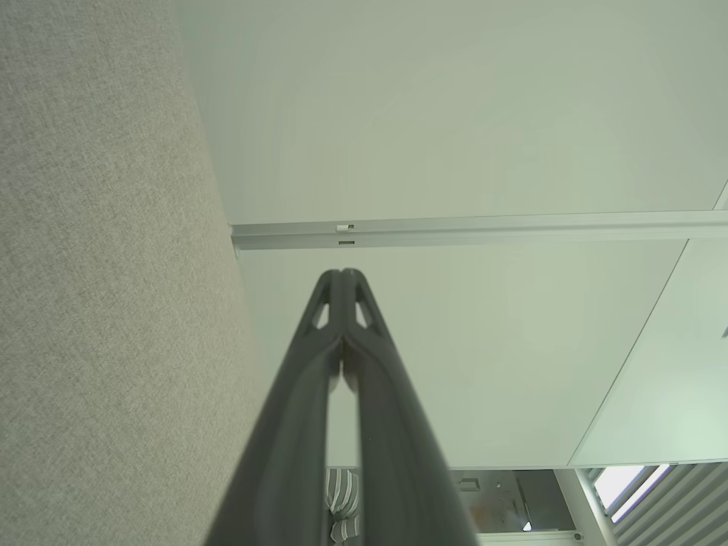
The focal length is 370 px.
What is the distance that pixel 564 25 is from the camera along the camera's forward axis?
0.540 meters

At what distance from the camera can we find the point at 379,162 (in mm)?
677

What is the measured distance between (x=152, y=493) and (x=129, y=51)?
293 millimetres

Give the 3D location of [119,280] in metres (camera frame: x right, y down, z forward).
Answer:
(-0.144, 0.004, 0.204)

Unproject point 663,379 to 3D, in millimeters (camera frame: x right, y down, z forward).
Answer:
(786, 280, 1015)

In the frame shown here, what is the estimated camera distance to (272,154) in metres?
0.668

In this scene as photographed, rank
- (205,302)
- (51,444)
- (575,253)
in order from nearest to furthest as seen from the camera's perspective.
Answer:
1. (51,444)
2. (205,302)
3. (575,253)

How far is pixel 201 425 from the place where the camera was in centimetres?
30.6

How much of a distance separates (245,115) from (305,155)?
0.128m

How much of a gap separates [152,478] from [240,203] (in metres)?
0.578

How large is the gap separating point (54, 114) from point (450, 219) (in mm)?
668

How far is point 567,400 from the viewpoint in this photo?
1.074 metres

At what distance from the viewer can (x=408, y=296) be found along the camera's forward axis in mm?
872

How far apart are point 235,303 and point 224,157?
382mm

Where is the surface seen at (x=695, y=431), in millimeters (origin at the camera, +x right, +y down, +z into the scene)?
(985, 470, 1144)

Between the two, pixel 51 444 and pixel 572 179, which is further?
pixel 572 179

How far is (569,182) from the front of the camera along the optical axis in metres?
0.688

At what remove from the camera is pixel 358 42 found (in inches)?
22.13

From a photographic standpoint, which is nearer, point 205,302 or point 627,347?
point 205,302

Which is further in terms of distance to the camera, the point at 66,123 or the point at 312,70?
the point at 312,70

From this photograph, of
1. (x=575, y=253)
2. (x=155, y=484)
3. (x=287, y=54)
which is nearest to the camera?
(x=155, y=484)

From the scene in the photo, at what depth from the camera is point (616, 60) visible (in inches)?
22.30

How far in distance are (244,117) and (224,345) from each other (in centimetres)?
44.2
